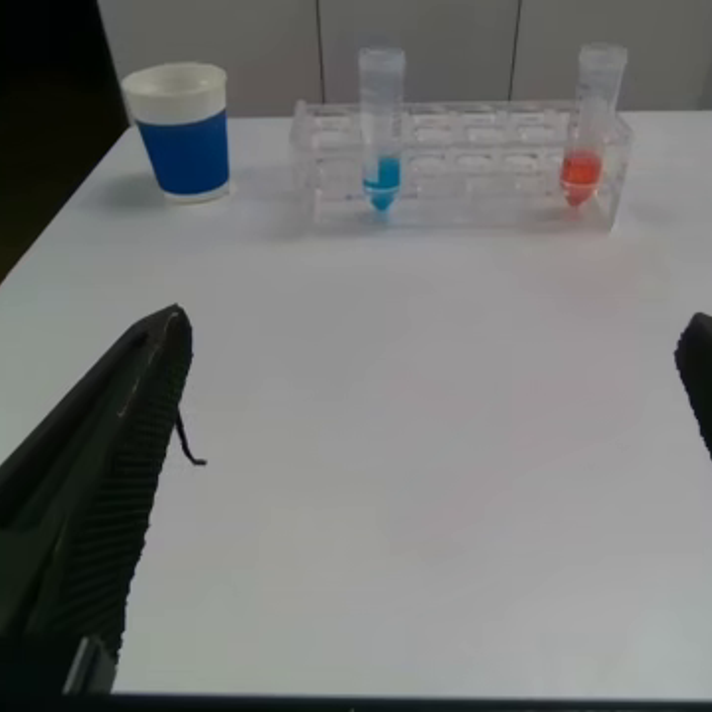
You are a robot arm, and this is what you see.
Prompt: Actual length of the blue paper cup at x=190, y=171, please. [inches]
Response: I make the blue paper cup at x=190, y=171 about 4.2 in.

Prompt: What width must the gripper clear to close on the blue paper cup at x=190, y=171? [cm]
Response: Something like 6.4 cm.

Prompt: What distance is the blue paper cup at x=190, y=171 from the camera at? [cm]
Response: About 50.5 cm.

